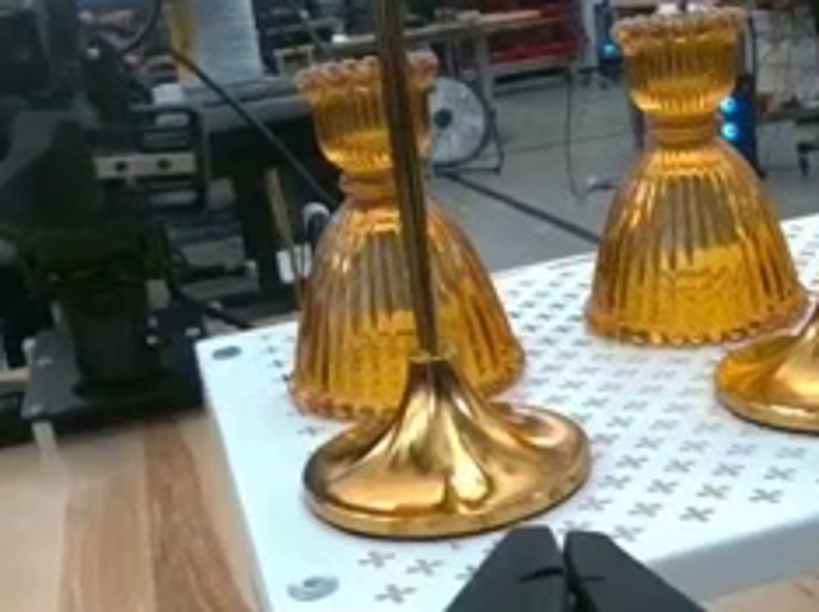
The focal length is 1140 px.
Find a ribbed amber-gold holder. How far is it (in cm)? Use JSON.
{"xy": [698, 285], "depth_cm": 33.5}
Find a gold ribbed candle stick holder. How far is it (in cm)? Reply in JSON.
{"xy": [355, 330], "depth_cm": 31.4}
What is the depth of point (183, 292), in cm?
80.4
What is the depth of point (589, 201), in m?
5.136
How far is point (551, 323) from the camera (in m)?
0.371
